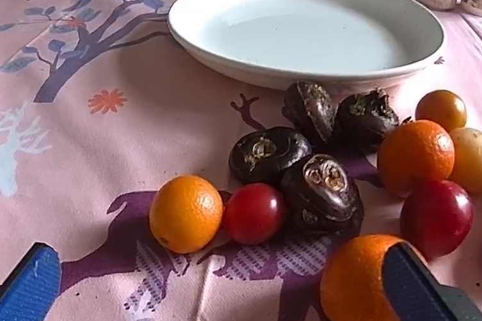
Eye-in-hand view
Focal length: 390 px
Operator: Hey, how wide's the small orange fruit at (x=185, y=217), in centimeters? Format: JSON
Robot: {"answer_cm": 3.3}
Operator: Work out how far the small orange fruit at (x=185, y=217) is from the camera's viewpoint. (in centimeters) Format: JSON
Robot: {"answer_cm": 17.6}
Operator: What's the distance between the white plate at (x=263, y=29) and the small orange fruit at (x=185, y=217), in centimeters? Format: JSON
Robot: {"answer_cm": 25.3}
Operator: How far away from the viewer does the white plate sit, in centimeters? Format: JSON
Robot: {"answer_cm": 37.7}
